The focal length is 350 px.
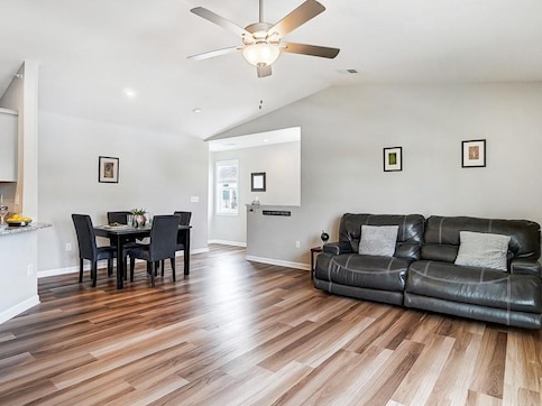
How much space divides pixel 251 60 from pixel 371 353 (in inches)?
96.4

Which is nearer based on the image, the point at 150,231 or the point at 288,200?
the point at 150,231

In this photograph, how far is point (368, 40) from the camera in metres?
3.49

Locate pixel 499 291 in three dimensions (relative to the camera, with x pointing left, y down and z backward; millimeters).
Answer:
(-2124, 817, -3273)

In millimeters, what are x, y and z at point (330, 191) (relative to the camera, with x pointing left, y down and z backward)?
(-944, -190, -5573)

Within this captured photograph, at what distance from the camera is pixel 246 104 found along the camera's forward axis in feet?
18.9

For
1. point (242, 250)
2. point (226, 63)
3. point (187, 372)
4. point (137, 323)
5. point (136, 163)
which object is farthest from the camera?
point (242, 250)

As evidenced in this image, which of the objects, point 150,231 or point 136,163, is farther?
point 136,163

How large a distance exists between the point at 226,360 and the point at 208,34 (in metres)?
3.05

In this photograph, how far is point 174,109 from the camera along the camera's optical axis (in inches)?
221

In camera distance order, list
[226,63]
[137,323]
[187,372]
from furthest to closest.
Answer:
[226,63]
[137,323]
[187,372]

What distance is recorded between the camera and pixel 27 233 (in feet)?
12.2

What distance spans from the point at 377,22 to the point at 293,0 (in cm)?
80

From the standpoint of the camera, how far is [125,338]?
118 inches

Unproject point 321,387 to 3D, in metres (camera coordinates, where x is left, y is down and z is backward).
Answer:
(-0.32, 1.18, -2.25)

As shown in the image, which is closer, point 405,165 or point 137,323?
point 137,323

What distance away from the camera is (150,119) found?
5.90m

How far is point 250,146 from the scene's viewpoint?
849cm

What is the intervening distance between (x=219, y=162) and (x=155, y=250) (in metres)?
4.95

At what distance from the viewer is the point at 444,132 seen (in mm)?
4615

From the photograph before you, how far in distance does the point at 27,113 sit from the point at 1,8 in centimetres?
123

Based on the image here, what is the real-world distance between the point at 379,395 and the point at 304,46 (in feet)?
8.01

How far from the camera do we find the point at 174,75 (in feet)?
14.7
